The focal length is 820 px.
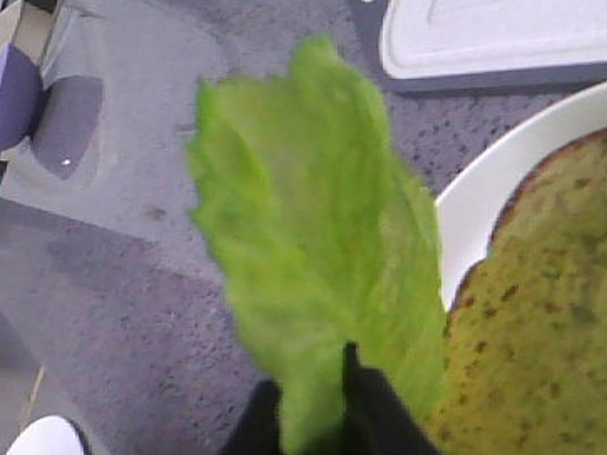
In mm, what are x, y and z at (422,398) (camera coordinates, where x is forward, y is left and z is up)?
(150, -22, -31)

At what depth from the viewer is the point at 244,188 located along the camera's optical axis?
108 mm

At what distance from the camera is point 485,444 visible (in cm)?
19.7

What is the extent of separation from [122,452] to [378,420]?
0.369 metres

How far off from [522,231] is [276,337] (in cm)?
11.5

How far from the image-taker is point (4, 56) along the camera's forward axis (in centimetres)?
94.2

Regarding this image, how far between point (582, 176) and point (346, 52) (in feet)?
0.606

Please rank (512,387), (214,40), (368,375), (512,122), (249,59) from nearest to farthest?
(368,375), (512,387), (512,122), (249,59), (214,40)

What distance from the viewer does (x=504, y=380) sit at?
0.647 feet

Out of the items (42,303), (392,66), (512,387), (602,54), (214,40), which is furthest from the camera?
(42,303)

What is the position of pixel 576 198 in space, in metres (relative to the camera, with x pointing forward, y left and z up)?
(0.193, -0.064, 0.007)

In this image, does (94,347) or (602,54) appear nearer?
(602,54)

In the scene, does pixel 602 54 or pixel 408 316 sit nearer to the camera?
pixel 408 316

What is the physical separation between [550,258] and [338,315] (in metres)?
0.098

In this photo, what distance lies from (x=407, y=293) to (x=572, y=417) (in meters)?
0.066

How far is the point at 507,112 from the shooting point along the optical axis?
260 mm

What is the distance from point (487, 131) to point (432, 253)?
0.432 feet

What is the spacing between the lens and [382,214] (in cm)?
12.5

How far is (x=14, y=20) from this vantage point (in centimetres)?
126.4

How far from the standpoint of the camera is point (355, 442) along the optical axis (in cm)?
10.1

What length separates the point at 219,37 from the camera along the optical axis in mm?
503

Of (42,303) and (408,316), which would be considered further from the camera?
(42,303)

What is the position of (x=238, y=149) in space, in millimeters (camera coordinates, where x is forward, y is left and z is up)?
(108, 9, 10)
